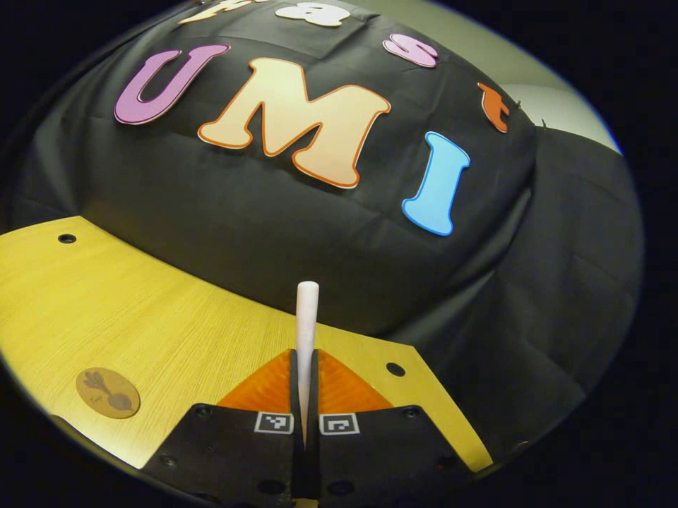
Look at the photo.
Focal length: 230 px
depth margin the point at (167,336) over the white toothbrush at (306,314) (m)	0.114
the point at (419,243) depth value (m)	0.526
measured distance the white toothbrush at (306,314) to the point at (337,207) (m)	0.358
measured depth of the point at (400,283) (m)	0.551
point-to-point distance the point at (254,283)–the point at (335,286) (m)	0.185
